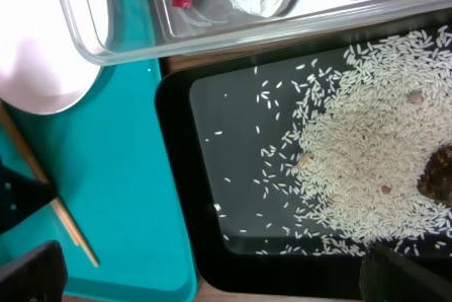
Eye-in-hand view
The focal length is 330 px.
Q: Left or right: where is the wooden chopstick relative to the jaws?
A: left
Q: How far must I translate sideways so my jaws align with the black tray located at column 206, row 104? (Unit: m)
A: 0.005 meters left
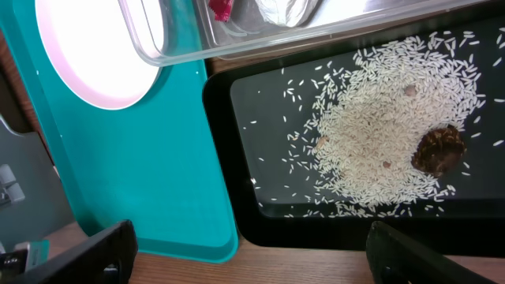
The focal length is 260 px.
Q: Left or right: where is the black tray located at column 460, row 233 relative to the jaws?
A: right
Q: How far must I translate sideways so my jaws align with the teal tray located at column 134, row 153? (Unit: m)
A: 0.162 meters left
